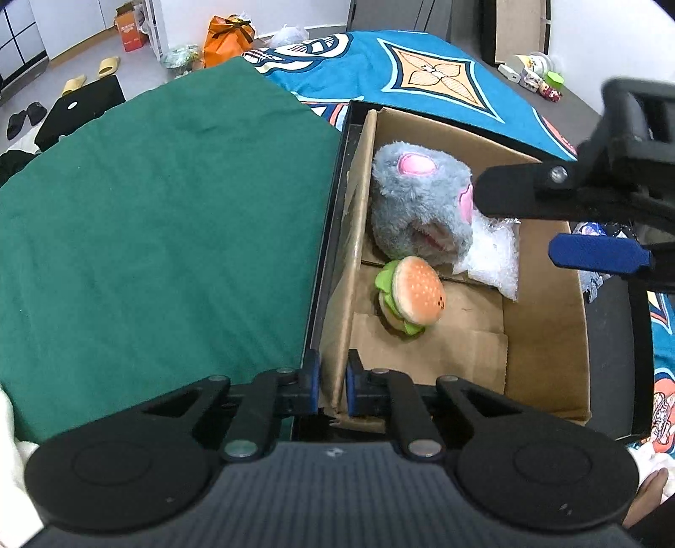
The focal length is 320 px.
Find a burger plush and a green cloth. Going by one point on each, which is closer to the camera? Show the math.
Burger plush: at (411, 295), depth ≈ 20.3 cm
Green cloth: at (160, 242), depth ≈ 25.9 cm
Comparison: 20.3 < 25.9
Answer: burger plush
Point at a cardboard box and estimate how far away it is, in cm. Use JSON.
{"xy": [526, 349], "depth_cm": 20.4}
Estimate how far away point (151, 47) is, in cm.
115.2
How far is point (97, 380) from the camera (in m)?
0.20
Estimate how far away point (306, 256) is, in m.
0.27
